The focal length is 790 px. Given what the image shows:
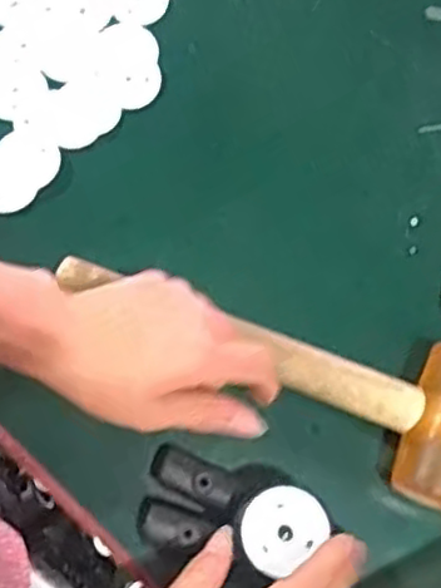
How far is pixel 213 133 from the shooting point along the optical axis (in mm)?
583

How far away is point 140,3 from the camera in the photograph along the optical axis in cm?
60.6

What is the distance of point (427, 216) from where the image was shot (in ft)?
1.86

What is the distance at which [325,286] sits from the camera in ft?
1.82

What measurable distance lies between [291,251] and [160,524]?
0.21 metres

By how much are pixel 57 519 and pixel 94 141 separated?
2.033ft

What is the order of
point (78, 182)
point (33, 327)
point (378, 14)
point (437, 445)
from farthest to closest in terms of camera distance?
point (378, 14) → point (78, 182) → point (437, 445) → point (33, 327)

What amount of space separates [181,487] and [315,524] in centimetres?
8.1

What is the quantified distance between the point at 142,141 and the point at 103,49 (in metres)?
0.08

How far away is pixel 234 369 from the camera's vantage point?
0.42m

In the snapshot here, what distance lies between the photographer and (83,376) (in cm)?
39.7

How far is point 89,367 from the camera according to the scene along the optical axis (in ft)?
1.29

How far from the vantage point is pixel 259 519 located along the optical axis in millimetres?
451

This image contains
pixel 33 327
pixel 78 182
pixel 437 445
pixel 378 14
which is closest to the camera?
pixel 33 327

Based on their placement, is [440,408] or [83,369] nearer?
[83,369]

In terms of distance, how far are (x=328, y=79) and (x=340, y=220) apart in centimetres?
11.3

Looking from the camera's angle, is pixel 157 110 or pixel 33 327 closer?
pixel 33 327

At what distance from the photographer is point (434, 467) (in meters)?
0.47

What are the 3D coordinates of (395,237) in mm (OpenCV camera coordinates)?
(120, -40, 566)

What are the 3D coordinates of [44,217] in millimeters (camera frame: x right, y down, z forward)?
(-124, -54, 543)

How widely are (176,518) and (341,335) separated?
164 millimetres

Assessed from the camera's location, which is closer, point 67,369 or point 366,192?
point 67,369

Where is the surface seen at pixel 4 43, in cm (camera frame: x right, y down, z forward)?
(-16.6, -19.3, 58.4)
